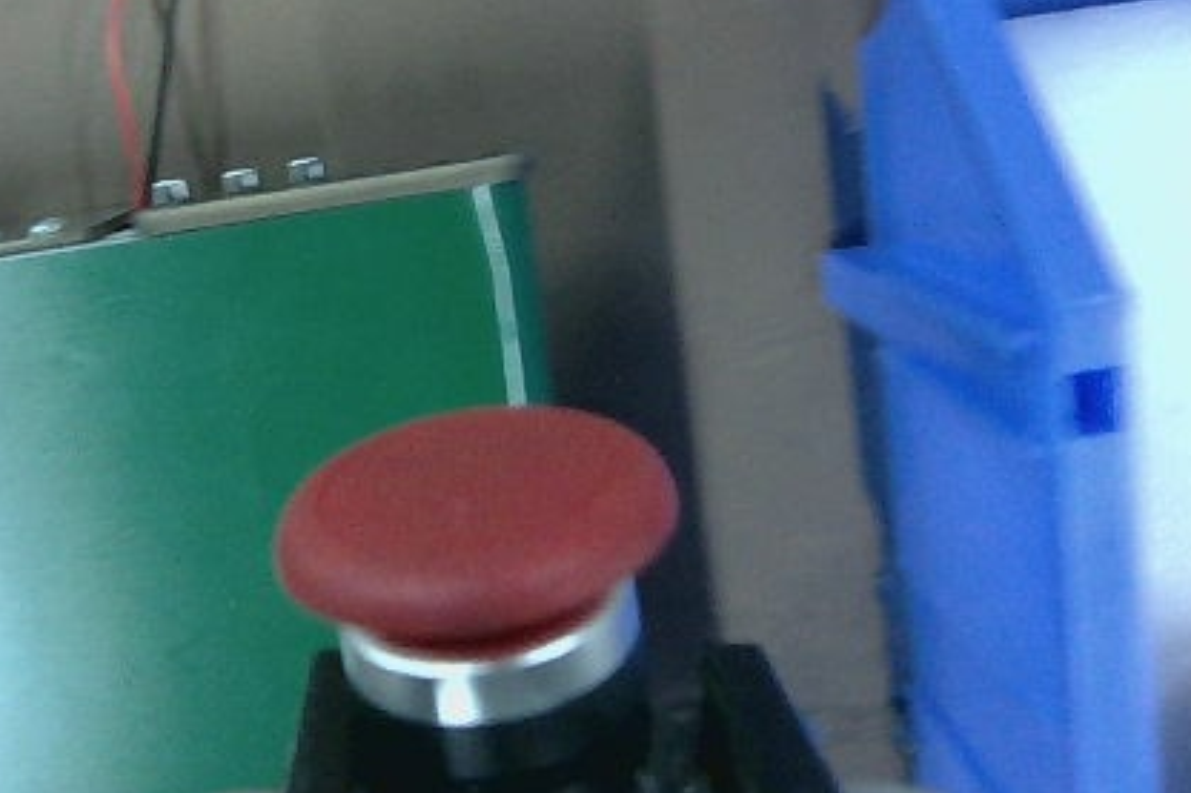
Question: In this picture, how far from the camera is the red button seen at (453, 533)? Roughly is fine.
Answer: It's roughly 13 cm from the lens.

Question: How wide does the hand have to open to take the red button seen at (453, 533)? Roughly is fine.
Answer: That'd be about 4 cm.

